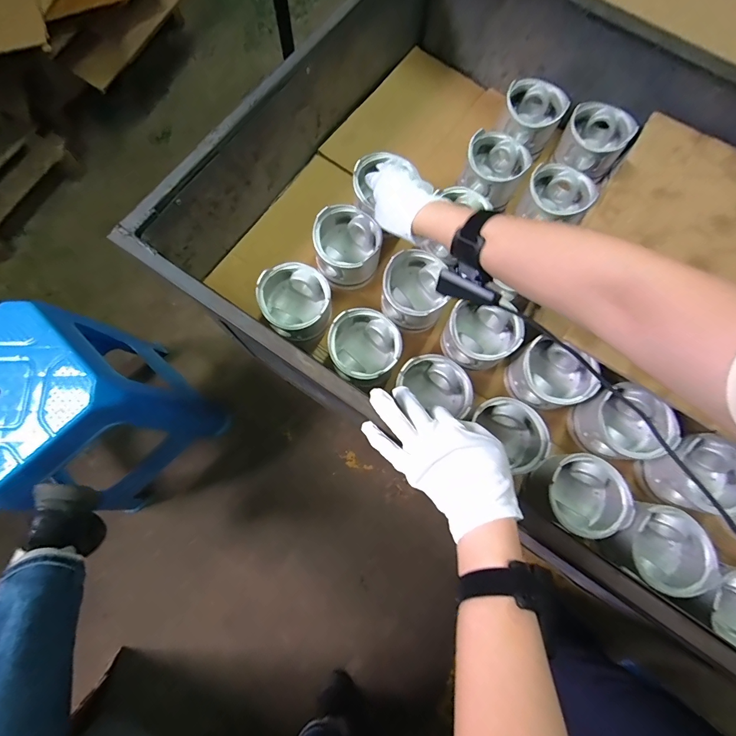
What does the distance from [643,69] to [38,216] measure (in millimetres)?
1619

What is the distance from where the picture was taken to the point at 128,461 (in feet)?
3.511

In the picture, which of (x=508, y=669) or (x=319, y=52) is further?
(x=319, y=52)

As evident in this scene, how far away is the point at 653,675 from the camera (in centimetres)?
48.7

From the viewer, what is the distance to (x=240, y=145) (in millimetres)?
538

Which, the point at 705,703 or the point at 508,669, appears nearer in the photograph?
the point at 508,669

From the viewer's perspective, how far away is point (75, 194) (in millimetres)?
1222

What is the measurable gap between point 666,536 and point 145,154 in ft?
5.695

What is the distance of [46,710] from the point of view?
40.7 centimetres

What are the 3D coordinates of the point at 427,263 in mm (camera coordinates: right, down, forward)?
(94, -164, 584)

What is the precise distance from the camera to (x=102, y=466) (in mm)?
1034

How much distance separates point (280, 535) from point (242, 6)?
77.61 inches

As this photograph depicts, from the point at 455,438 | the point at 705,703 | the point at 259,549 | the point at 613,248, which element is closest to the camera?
the point at 613,248

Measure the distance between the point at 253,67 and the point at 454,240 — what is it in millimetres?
1585

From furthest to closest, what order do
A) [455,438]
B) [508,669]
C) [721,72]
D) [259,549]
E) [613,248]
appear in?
[259,549] > [721,72] > [455,438] > [613,248] > [508,669]

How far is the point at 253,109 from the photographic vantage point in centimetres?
51.5

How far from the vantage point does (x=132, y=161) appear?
1286mm

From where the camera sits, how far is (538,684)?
0.840ft

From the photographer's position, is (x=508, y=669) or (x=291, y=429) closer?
(x=508, y=669)

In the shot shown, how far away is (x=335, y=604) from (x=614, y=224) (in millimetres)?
1026

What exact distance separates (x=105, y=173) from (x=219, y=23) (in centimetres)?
79.0

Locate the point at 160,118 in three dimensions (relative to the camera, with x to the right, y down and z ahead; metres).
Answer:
(-0.745, -0.895, 1.338)

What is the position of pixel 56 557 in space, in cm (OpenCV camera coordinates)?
(-43.6, 26.6, 52.3)
